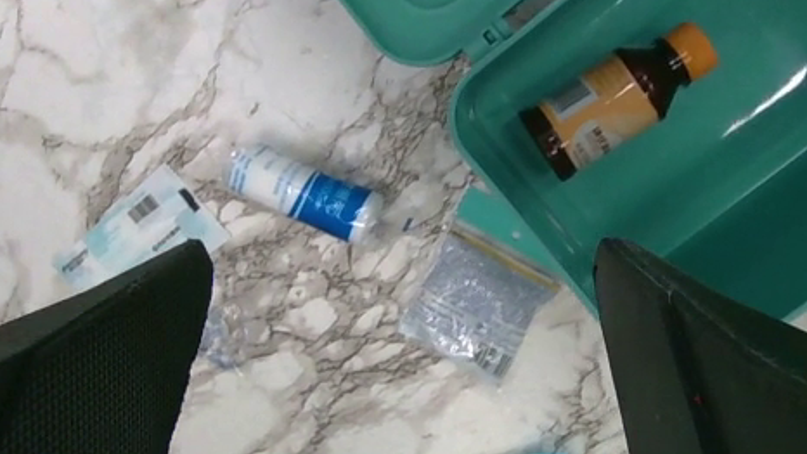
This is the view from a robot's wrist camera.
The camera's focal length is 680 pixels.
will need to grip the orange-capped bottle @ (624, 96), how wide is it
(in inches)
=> Around 1.6 inches across.
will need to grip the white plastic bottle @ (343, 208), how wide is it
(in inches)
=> Around 1.1 inches across.
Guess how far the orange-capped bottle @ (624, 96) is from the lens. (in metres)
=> I'd estimate 0.332 metres.
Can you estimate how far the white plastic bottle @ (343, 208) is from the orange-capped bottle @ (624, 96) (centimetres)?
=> Best guess: 15.5 centimetres.
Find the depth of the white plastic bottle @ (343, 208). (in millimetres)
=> About 362 millimetres from the camera.
